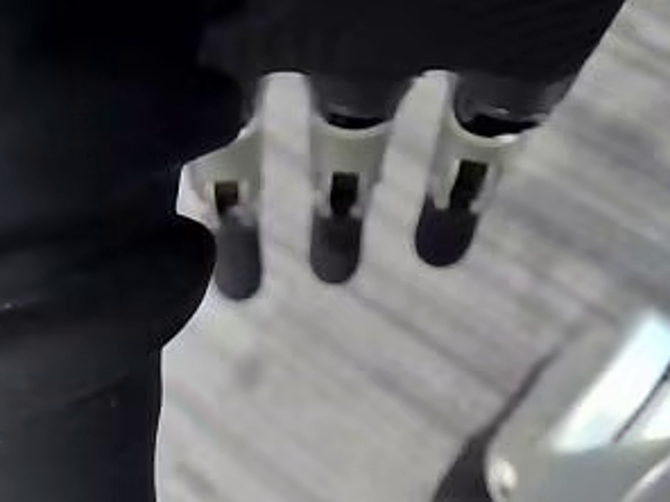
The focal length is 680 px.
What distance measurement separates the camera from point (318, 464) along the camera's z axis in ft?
1.966

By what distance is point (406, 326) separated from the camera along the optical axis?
596mm

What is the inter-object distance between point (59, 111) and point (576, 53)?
67mm

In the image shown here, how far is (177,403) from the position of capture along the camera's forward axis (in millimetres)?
652

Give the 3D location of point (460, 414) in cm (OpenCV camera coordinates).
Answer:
(10.8, 14.0, 56.9)

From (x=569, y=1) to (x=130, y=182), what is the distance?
51mm

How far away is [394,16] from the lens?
73 mm

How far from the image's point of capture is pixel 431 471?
56.8cm

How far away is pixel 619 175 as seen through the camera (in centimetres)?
56.8

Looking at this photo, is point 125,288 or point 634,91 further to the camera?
point 634,91

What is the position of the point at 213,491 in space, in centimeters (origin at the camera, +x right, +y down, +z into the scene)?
(-11.6, 22.9, 62.6)

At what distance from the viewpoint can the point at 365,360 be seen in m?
0.602

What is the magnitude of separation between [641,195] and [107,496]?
0.572 meters

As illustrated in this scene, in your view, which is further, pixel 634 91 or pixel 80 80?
pixel 634 91

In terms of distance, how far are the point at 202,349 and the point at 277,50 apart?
0.603 metres

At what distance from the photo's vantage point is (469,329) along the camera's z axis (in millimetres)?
580

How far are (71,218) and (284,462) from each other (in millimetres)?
594

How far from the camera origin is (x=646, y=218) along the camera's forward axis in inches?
21.89

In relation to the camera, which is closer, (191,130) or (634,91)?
(191,130)

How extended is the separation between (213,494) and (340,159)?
1.756 ft

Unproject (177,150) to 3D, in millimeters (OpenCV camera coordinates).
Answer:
(-12, -7, 54)
